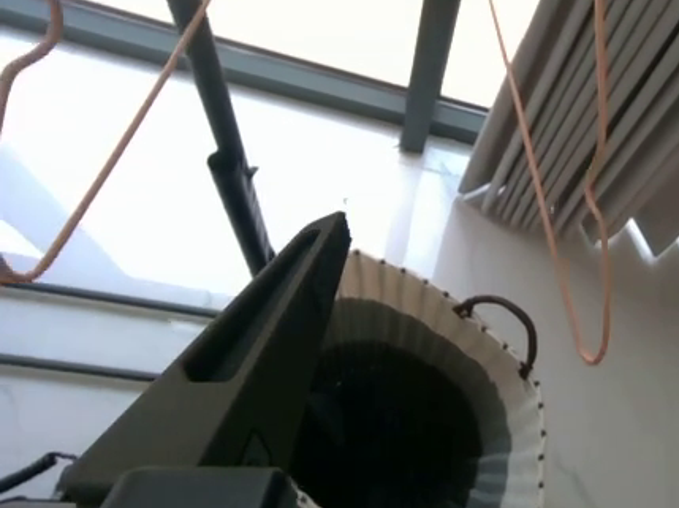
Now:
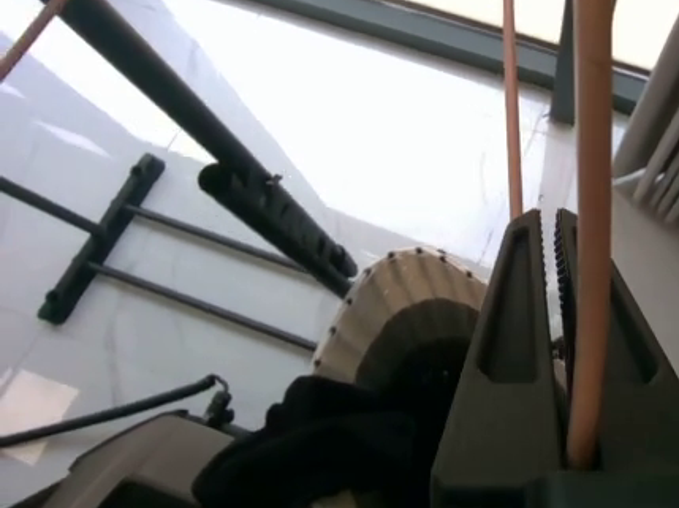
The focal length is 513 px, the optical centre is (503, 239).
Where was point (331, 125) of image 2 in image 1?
[184, 164]
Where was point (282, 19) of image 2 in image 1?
[112, 60]
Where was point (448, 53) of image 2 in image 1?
[300, 93]
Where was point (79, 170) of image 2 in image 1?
out of view
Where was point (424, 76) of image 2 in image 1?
[279, 115]
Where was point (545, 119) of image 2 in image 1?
[396, 149]
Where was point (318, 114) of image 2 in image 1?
[168, 154]
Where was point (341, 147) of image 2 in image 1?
[198, 185]
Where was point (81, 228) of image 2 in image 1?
out of view
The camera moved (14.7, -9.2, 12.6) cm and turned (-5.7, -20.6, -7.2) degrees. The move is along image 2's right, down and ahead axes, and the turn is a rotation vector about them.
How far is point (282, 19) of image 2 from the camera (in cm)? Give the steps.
In image 1: (112, 60)
Lens distortion: too large to triangulate
Depth by eye ≈ 120.7 cm
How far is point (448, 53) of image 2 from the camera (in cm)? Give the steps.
In image 1: (300, 93)
Lens distortion: small
With the camera's turn undone = (300, 93) rotated by (5.7, 20.6, 7.2) degrees = (512, 35)
Shift in x = 512 − 448 = 64 px
Pixels from centre = 512 − 503 = 9 px
Depth = (focal length × move right − pixels from centre × move ahead) ÷ shift = (513 × 14.7 − 9 × 12.6) ÷ 64 = (7541.1 − 113.4) ÷ 64 = 7427.7 ÷ 64 = 116.1 cm
